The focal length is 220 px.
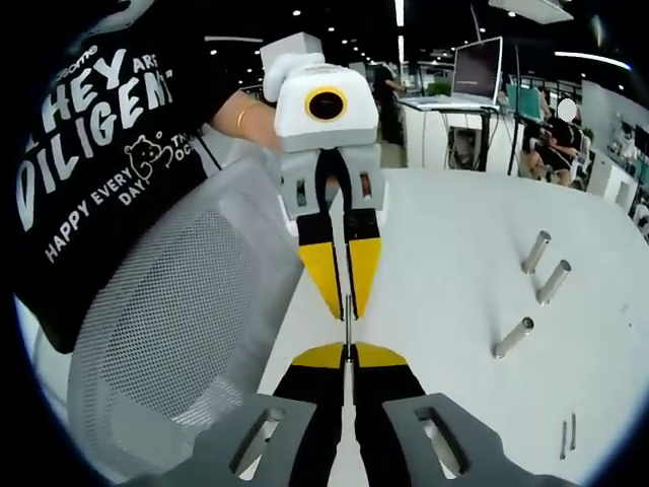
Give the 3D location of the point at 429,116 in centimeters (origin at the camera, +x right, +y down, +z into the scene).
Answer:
(78.3, -112.2, 146.2)

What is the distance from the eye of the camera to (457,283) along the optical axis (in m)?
0.23

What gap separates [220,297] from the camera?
230 millimetres

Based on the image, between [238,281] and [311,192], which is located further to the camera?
[238,281]

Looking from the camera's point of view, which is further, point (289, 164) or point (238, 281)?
point (238, 281)

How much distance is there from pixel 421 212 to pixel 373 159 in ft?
0.76

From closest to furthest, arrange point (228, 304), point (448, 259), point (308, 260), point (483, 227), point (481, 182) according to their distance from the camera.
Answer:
point (308, 260), point (228, 304), point (448, 259), point (483, 227), point (481, 182)

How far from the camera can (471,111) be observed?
1.408 ft

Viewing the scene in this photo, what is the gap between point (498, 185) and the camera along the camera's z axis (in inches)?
15.41

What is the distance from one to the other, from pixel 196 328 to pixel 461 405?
0.28 metres

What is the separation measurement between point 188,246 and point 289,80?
7.77 inches

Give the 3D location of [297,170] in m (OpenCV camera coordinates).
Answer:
(-0.029, -0.058, 0.152)

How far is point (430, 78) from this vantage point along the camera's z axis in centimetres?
259.9

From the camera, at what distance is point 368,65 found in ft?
9.46

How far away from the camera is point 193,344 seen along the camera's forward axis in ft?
0.62

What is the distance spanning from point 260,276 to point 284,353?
0.389ft

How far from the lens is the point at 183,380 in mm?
164
